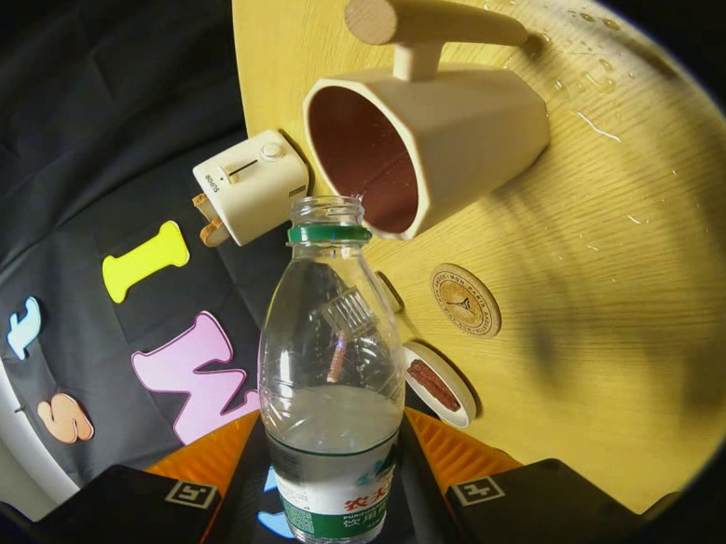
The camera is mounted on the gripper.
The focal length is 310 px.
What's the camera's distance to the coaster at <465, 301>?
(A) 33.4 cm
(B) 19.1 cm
(A) 33.4 cm
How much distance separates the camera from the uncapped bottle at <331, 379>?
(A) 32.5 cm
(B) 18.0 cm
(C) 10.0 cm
(C) 10.0 cm
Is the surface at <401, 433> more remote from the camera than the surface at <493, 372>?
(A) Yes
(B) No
(B) No
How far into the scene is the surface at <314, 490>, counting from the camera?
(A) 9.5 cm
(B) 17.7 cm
(A) 9.5 cm
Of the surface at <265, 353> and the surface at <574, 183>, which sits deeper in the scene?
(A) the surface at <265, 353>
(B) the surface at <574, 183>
(B) the surface at <574, 183>
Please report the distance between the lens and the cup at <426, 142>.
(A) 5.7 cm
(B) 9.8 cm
(B) 9.8 cm
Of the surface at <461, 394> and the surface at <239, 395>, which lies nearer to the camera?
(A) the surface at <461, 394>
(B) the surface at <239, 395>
(A) the surface at <461, 394>
